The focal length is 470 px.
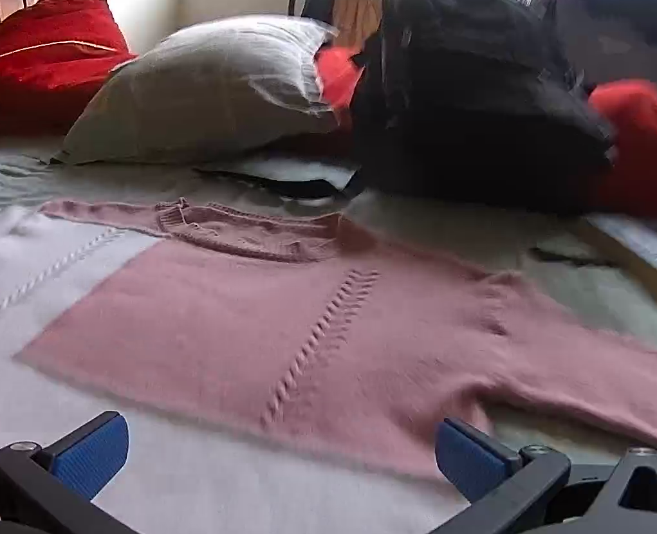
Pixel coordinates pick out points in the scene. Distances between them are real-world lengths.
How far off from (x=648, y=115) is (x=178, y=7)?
2.49 meters

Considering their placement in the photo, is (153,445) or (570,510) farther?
(153,445)

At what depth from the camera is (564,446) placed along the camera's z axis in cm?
23.1

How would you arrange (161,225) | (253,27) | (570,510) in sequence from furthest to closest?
(253,27)
(161,225)
(570,510)

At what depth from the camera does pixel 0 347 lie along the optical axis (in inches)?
9.91

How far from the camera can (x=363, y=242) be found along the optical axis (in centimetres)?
42.7

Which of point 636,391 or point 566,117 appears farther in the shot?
point 566,117

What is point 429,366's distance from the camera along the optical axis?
273 mm

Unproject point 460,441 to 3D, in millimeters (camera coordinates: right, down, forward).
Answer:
(35, 44, 114)

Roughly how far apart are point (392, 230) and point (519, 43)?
0.33 m

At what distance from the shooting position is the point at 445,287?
36.2 cm

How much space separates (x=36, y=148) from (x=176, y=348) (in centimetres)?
68.0

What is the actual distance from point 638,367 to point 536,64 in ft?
1.34

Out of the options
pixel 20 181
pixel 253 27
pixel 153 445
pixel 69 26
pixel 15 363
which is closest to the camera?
pixel 153 445

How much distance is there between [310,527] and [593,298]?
0.34m

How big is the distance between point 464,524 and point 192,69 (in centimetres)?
73.7

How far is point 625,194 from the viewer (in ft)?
2.21

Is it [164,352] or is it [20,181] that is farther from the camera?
[20,181]

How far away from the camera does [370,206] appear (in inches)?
20.94

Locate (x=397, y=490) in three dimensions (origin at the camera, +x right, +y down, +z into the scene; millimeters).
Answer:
(32, 99, 196)

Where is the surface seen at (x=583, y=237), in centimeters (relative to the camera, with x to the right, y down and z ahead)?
(32.1, -4.3, 54.1)

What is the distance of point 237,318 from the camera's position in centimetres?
30.5

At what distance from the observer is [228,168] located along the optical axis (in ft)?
2.01
